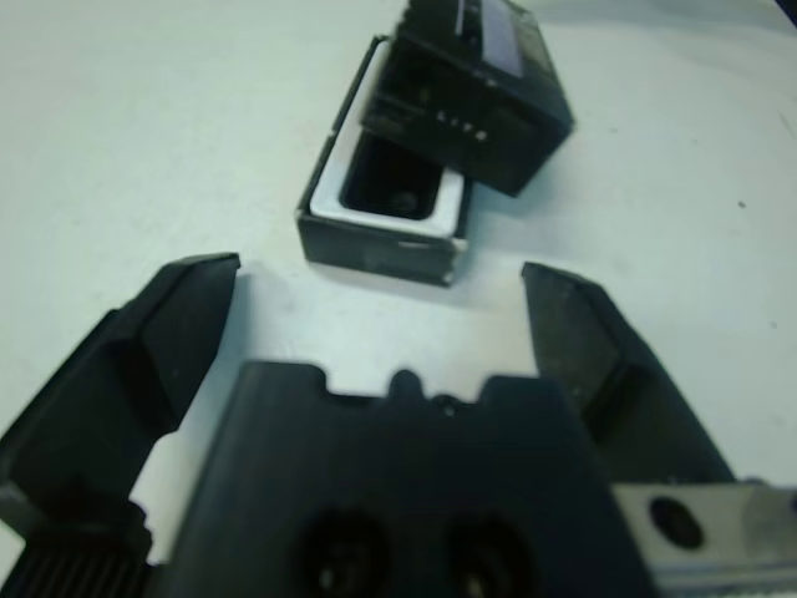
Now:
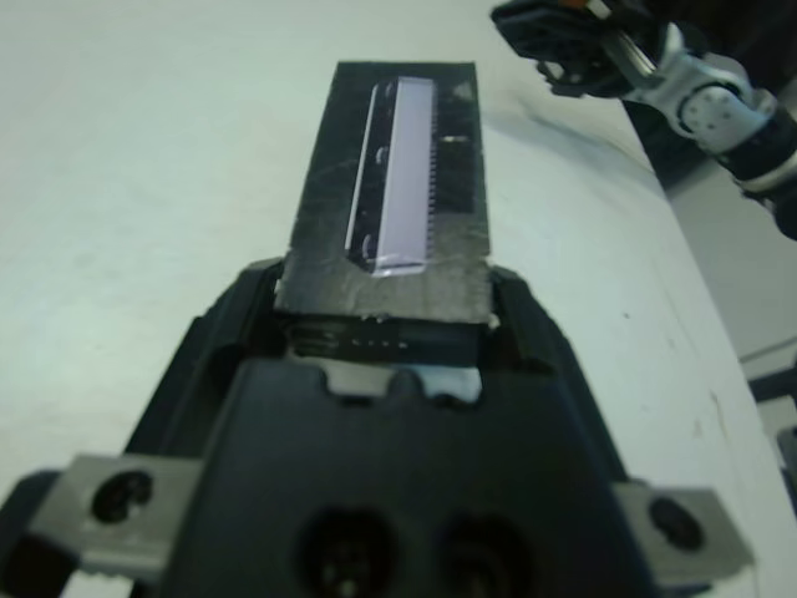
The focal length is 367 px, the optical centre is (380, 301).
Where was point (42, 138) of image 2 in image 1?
[58, 201]
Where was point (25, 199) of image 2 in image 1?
[49, 259]
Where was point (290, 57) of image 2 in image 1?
[273, 36]
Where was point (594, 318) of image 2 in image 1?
[695, 220]
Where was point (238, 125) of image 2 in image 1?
[223, 128]
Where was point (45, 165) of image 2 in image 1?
[62, 224]
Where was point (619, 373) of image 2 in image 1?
[738, 286]
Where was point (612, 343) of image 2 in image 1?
[725, 248]
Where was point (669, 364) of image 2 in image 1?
out of view
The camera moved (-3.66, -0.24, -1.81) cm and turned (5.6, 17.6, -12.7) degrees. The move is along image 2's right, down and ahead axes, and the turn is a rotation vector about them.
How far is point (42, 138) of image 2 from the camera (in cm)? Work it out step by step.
Same point in image 1: (58, 201)
Lens distortion: too large to triangulate
Depth by eye ≈ 11.7 cm
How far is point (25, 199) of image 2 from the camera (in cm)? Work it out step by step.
Same point in image 1: (49, 259)
Lens distortion: too large to triangulate
Depth by eye ≈ 10.4 cm
